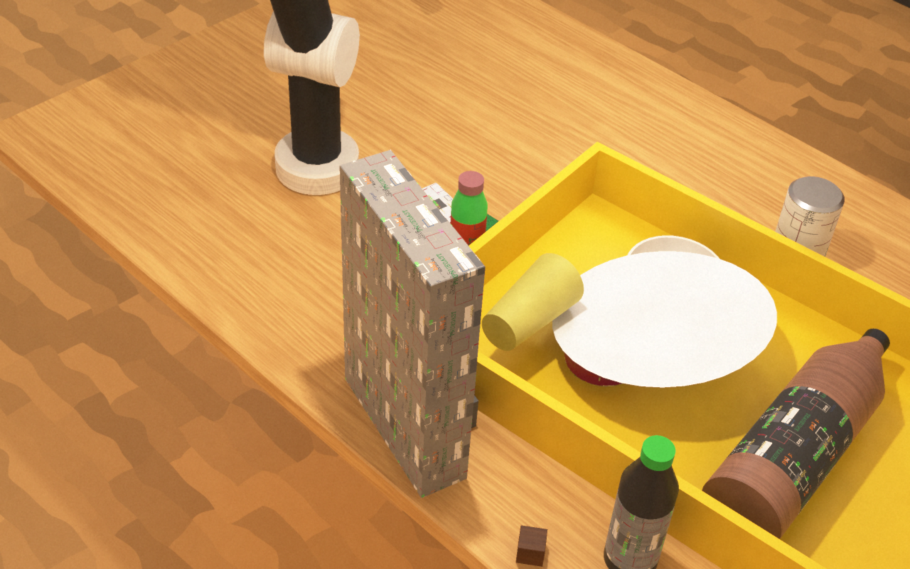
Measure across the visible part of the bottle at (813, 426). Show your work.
Real span: about 8.6 cm
Opposite edges: (775, 398), (845, 450)
Span in pixels = sqrt((845 - 775)^2 + (450 - 398)^2) = 87 px
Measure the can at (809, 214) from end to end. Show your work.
Real span: about 8.3 cm
Opposite edges: (799, 243), (822, 178)
Span in pixels = sqrt((822 - 799)^2 + (243 - 178)^2) = 69 px
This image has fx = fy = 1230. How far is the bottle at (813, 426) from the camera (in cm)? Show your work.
Depth = focal length * real span / span in pixels = 1230 * 8.6 / 87 = 121.6 cm
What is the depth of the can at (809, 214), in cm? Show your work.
Depth = focal length * real span / span in pixels = 1230 * 8.3 / 69 = 148.0 cm
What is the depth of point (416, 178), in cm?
162.7
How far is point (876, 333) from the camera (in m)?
1.372
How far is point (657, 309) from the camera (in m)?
1.397
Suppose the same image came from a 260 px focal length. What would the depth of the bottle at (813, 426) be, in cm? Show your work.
Depth = focal length * real span / span in pixels = 260 * 8.6 / 87 = 25.7 cm
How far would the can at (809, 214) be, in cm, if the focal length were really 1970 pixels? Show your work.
Depth = focal length * real span / span in pixels = 1970 * 8.3 / 69 = 237.0 cm
